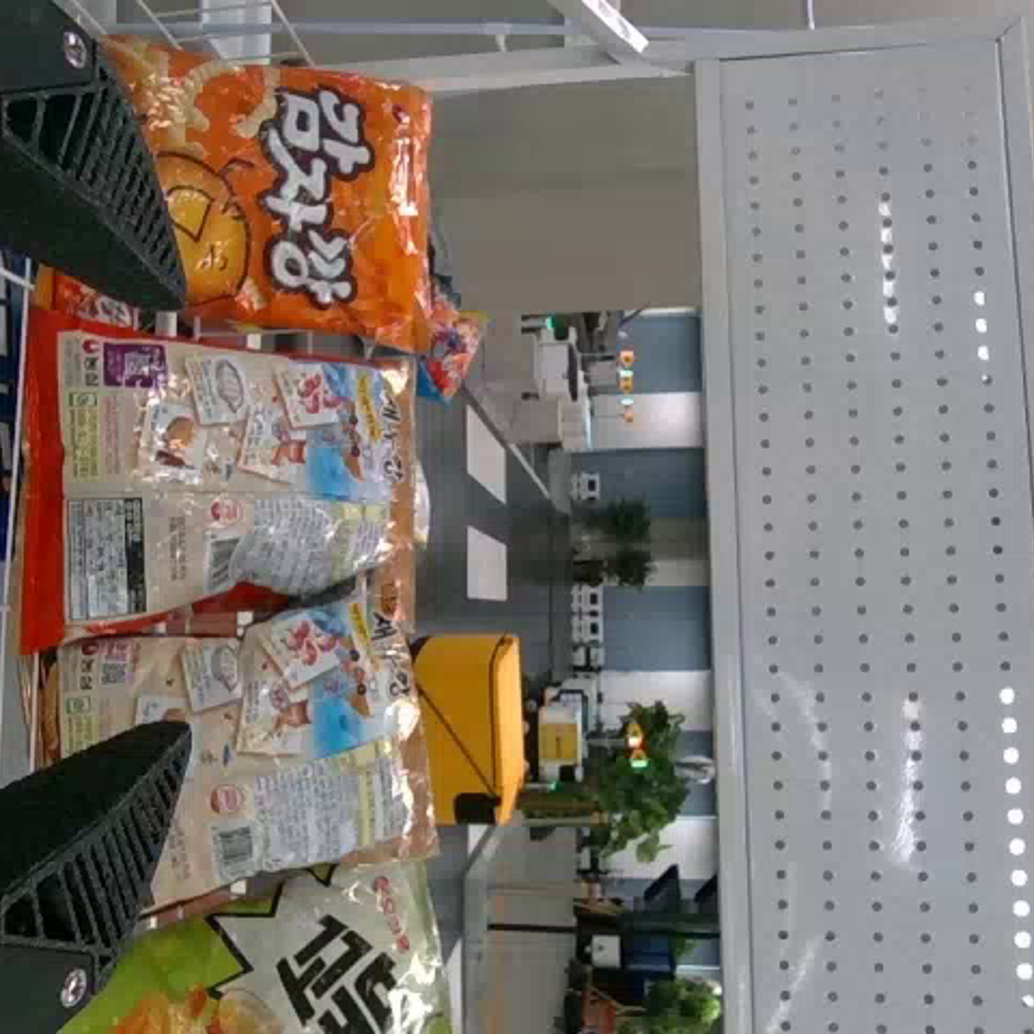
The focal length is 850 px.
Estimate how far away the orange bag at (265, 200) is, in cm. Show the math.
Physical size ≈ 14.3 cm
Endpoints: (246, 324), (287, 68)
Apparent size = √((287 - 246)² + (324 - 68)²) = 259 px
Depth = focal length · physical size / apparent size = 850 · 14.3 / 259 = 46.9 cm
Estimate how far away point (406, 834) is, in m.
0.480
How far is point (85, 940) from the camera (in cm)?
11.6
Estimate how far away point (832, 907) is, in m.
0.450
